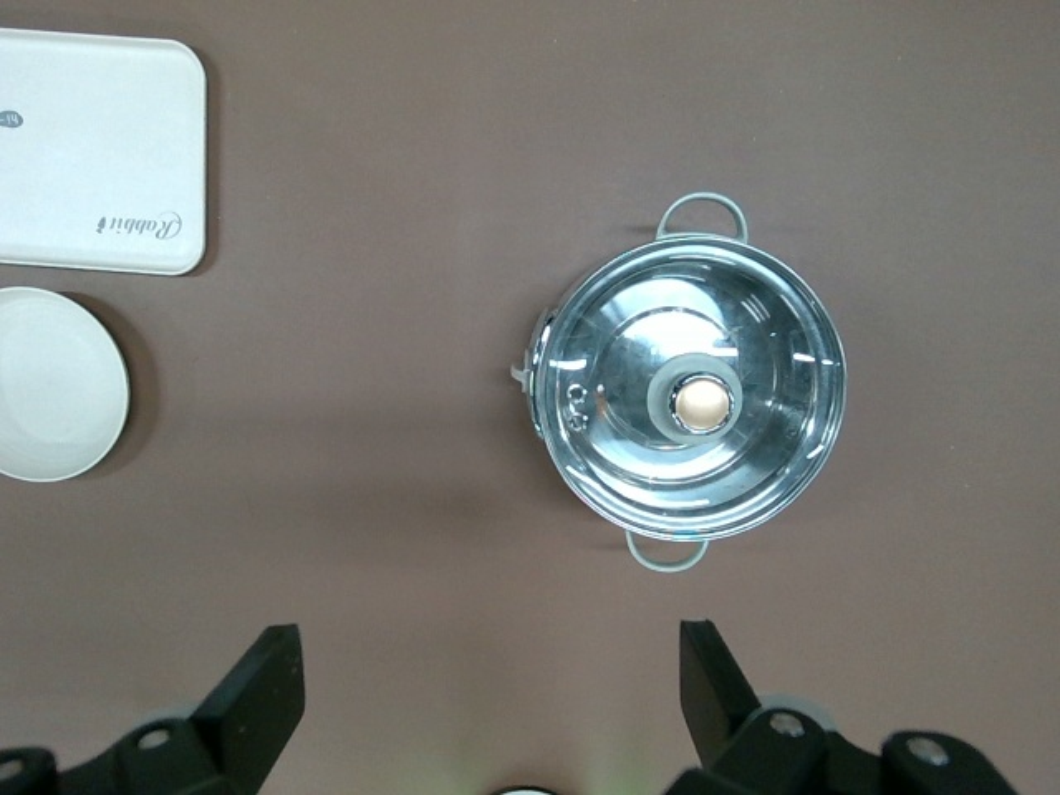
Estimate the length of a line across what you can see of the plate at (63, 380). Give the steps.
Actual size ≈ 18.7 cm
Edges: (64, 297), (64, 479)
Apparent size = 479 - 297 = 182 px
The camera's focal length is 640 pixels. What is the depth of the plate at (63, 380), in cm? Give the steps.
Depth = focal length × actual size / apparent size = 640 × 18.7 / 182 = 65.8 cm
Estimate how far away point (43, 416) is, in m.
0.666
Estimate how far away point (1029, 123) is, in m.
0.584
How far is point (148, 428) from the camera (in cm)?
66.8
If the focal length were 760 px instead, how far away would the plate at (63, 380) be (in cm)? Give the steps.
Depth = focal length × actual size / apparent size = 760 × 18.7 / 182 = 78.1 cm
